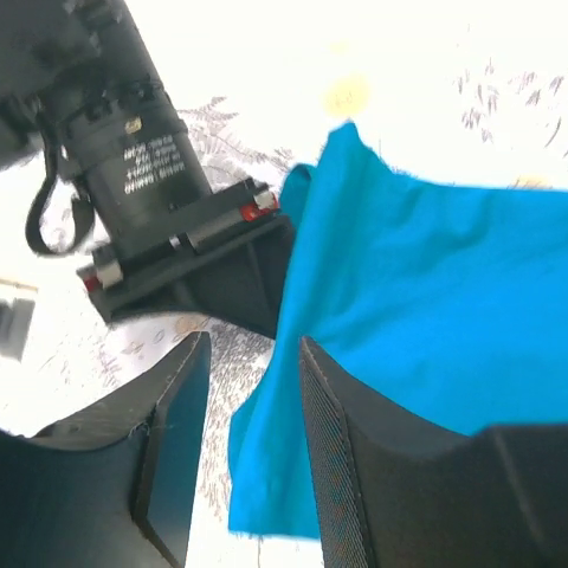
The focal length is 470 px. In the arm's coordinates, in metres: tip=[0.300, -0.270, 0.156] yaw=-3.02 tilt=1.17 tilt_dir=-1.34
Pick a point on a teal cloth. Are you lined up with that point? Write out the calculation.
Teal cloth: at (485, 307)
Going straight down, the gripper lands at: (310, 381)
Error right in the picture: about 0.097 m
Error up in the picture: about 0.035 m
Picture right, in the arm's axes = (cos(yaw), sin(yaw)) = (cos(-3.02), sin(-3.02)) = (-0.993, -0.121)
Picture up, in the arm's axes = (-sin(yaw), cos(yaw)) = (0.121, -0.993)
Move = error right * picture right + error up * picture up = 0.097 * (-0.993, -0.121) + 0.035 * (0.121, -0.993) = (-0.092, -0.046) m
New position = tip + move = (0.300, -0.270) + (-0.092, -0.046) = (0.208, -0.316) m
Distance to move = sqrt((-0.092)^2 + (-0.046)^2) = 0.103 m
Lined up (within 0.02 m)? 0.103 >= 0.02, so no
